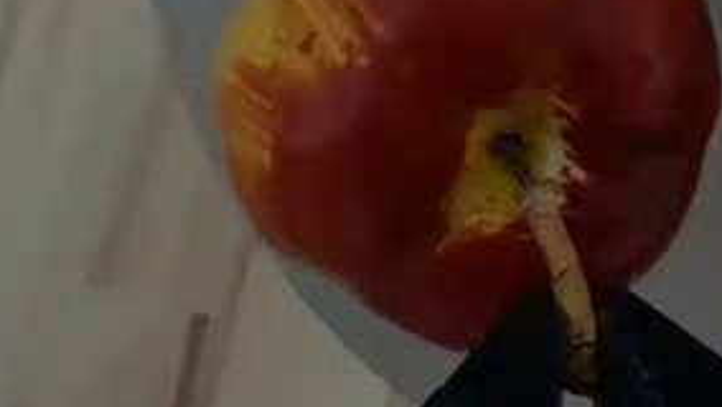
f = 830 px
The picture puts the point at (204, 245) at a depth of 215 mm.
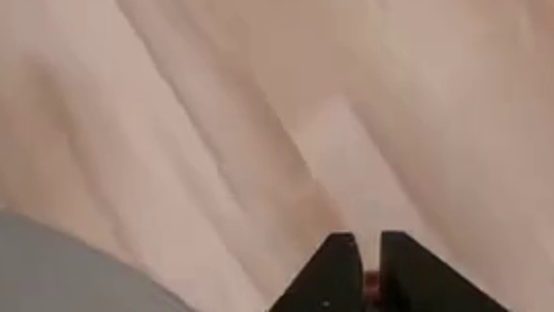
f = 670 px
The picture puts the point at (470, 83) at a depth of 211 mm.
